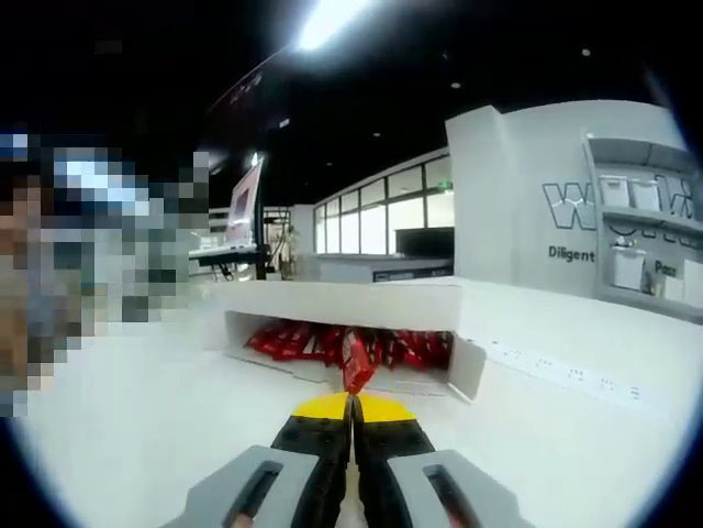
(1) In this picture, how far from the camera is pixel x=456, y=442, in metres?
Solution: 0.107
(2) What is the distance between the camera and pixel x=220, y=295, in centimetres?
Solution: 23.2
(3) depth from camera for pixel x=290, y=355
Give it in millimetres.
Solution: 219
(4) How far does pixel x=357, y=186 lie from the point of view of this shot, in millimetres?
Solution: 4469
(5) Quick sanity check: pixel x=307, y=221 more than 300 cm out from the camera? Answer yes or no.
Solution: yes
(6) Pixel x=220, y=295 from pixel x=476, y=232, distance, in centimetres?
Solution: 250.5
